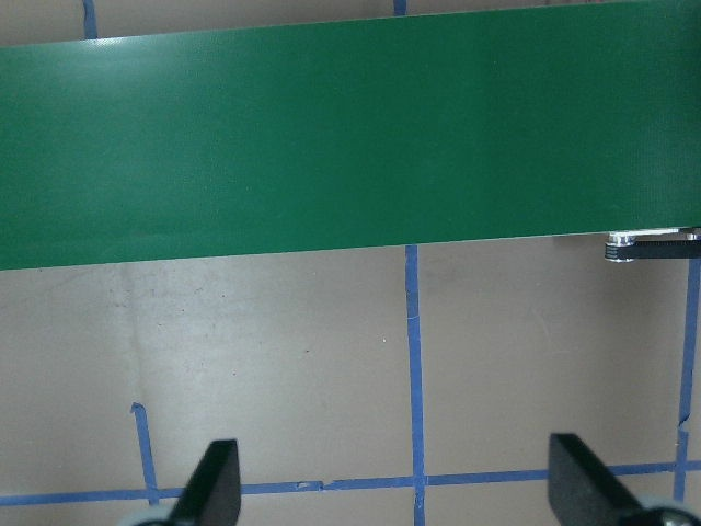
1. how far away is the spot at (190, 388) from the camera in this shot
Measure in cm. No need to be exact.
45 cm
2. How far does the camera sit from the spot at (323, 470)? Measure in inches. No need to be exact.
18 in
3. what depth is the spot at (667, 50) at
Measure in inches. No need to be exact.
13 in
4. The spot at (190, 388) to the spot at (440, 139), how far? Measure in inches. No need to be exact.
12 in
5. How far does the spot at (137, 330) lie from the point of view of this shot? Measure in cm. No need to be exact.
44 cm
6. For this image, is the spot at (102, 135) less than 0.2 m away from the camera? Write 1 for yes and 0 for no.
0
